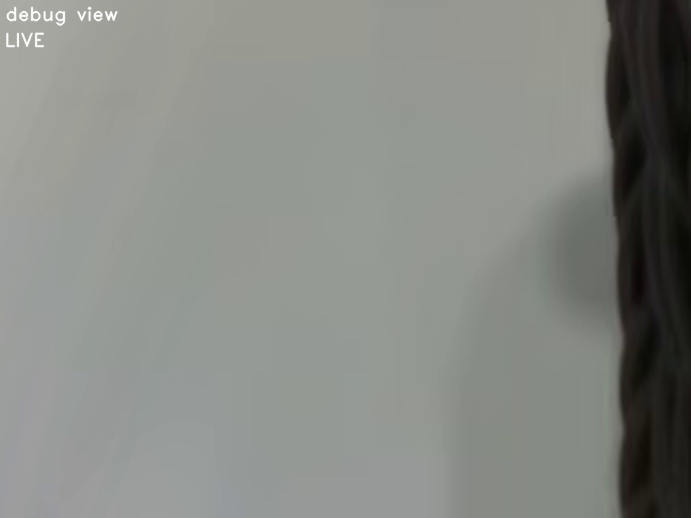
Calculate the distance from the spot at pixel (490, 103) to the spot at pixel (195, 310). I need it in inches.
2.9 inches
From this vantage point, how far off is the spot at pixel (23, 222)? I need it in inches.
12.4 inches
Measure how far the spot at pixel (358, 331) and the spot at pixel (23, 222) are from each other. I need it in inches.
3.0 inches
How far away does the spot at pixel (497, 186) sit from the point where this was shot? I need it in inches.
11.4 inches
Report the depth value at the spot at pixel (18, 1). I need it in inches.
12.5 inches
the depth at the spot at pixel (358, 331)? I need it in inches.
11.6 inches
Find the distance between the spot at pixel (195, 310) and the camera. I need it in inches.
12.0 inches
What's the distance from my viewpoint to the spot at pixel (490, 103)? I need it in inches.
11.4 inches
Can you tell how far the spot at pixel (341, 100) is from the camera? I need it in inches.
11.7 inches
